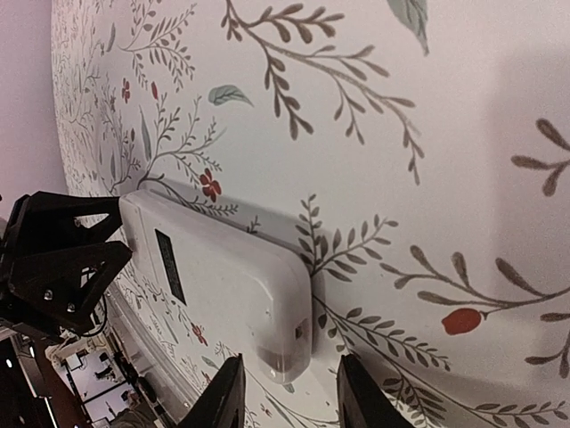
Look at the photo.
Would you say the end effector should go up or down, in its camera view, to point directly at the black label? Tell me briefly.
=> Up.
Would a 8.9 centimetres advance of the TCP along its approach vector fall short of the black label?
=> no
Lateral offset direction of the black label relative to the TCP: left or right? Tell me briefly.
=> The answer is left.
